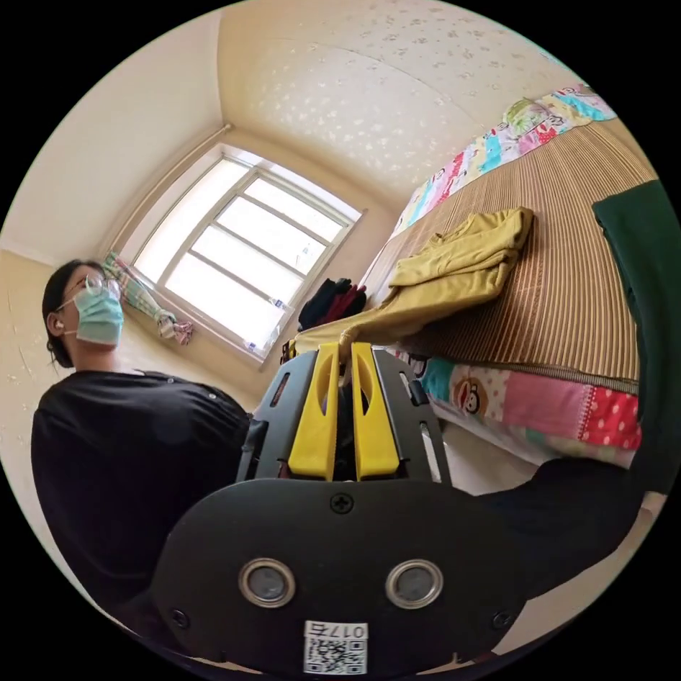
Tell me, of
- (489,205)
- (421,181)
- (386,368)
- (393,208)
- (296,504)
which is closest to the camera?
(296,504)

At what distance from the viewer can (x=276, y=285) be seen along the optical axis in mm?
1921

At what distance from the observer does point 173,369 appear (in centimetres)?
129.8

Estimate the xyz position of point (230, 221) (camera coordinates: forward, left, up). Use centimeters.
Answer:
(180.2, 118.5, 129.6)

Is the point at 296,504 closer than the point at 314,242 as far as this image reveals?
Yes

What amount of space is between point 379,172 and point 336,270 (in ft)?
3.560

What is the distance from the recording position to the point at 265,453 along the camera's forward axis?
0.060m

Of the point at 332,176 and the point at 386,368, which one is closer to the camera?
the point at 386,368

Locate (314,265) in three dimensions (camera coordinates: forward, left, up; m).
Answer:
(1.989, 0.269, 0.761)

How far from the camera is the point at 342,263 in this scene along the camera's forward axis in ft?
6.070

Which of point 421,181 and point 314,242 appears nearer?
point 421,181

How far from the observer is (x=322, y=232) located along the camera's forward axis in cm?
204.8

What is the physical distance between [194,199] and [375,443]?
295.4 cm

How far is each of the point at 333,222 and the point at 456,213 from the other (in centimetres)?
175.7

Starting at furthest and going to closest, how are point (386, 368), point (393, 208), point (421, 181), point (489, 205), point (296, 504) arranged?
point (393, 208) > point (421, 181) > point (489, 205) > point (386, 368) > point (296, 504)

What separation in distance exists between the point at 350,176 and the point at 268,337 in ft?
6.231

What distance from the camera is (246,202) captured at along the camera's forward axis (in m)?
1.836

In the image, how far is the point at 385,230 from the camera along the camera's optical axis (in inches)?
74.91

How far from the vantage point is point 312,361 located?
102 millimetres

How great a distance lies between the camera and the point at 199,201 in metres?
1.714

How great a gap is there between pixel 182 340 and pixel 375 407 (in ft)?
6.426

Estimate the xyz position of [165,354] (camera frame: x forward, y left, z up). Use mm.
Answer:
(1359, 1509, -102)

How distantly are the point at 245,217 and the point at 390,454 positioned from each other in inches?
97.73
